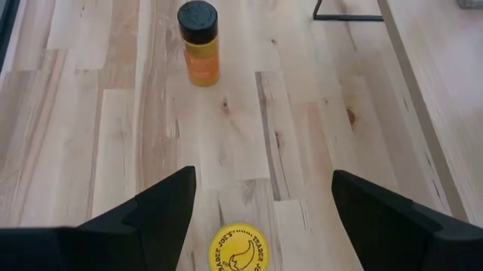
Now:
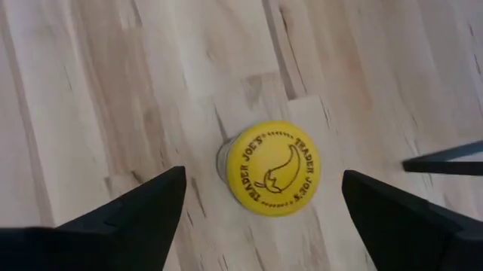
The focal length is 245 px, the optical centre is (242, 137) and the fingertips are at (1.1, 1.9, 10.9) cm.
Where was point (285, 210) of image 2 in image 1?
out of view
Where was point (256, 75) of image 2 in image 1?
[252, 179]
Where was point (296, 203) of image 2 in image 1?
out of view
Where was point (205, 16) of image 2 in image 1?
[222, 134]
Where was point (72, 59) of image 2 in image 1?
[129, 155]
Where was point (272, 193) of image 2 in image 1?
[232, 270]
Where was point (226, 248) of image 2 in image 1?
out of view
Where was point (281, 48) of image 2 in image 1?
[273, 161]
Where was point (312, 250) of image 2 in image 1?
out of view
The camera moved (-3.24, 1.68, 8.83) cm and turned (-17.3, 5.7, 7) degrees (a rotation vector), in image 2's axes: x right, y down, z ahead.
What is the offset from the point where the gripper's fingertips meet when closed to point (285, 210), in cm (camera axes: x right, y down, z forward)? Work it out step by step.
In image 1: out of view, so can't triangulate
Estimated depth ≈ 12.1 cm
Right of the camera = (x − centre x) × depth ÷ focal length = (285 − 242) × 12.1 ÷ 245 = 2.1 cm
Down from the camera = (y − centre y) × depth ÷ focal length = (210 − 137) × 12.1 ÷ 245 = 3.6 cm
Offset = (right, down, depth) − fingertips = (2.1, 3.6, 12.1) − (1.1, 1.9, 10.9) = (1.0, 1.7, 1.2) cm
Between the fingers? no
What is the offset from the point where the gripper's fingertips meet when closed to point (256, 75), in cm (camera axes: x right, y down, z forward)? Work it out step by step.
In image 1: (252, 179)
Lens distortion: small
With the camera's turn undone = (252, 179) rotated by (17.3, -5.7, -7) degrees = (228, 105)
Shift in y = 105 − 75 = 30 px
Pixels from centre = 105 − 137 = -32 px
Depth = (focal length × move down − pixels from centre × move ahead) ÷ shift = (245 × 1.68 − (-32) × 8.83) ÷ 30 = (411.6 − (-282.56)) ÷ 30 = 694.16 ÷ 30 = 23.1 cm
Right of the camera = (x − centre x) × depth ÷ focal length = (256 − 242) × 23.1 ÷ 245 = 1.3 cm
Down from the camera = (y − centre y) × depth ÷ focal length = (75 − 137) × 23.1 ÷ 245 = -5.8 cm
Offset = (right, down, depth) − fingertips = (1.3, -5.8, 23.1) − (1.1, 1.9, 10.9) = (0.2, -7.7, 12.2) cm
Between the fingers? no
